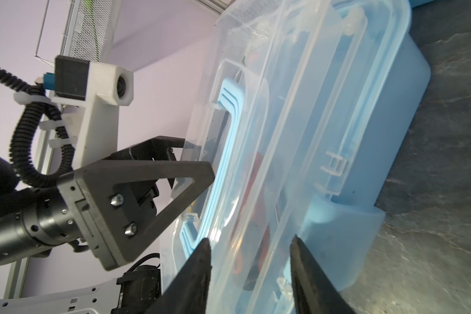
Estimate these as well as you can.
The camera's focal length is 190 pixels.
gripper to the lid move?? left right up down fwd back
Right: 2.6 cm / up: 8.9 cm / forward: 3.4 cm
